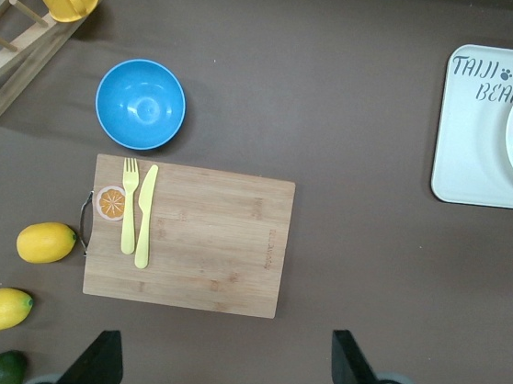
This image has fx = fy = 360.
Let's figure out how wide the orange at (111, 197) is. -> 4.7 cm
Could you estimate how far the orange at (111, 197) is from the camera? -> 58.2 cm
